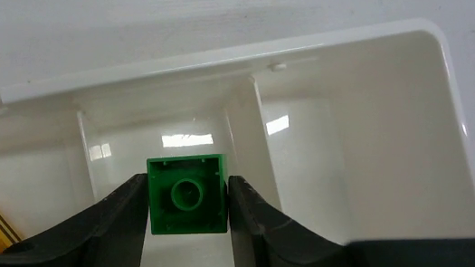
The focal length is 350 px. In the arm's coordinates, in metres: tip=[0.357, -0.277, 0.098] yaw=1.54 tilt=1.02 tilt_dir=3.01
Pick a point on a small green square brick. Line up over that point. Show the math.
Small green square brick: at (185, 184)
Going straight down, the gripper lands at: (193, 183)
Gap right in the image: about -0.004 m
Gap up in the image: about 0.000 m
Image right, in the arm's axes = (cos(yaw), sin(yaw)) = (cos(1.54), sin(1.54)) = (0.031, 1.000)
Image up, in the arm's axes = (-sin(yaw), cos(yaw)) = (-1.000, 0.031)
Move = gap right * image right + gap up * image up = -0.004 * (0.031, 1.000) + 0.000 * (-1.000, 0.031) = (0.000, -0.004) m
Goal = tip + move = (0.357, -0.277) + (0.000, -0.004) = (0.357, -0.281) m
Distance to move = sqrt(0.000^2 + (-0.004)^2) = 0.004 m
Lined up already (within 0.02 m)? 0.004 < 0.02, so yes
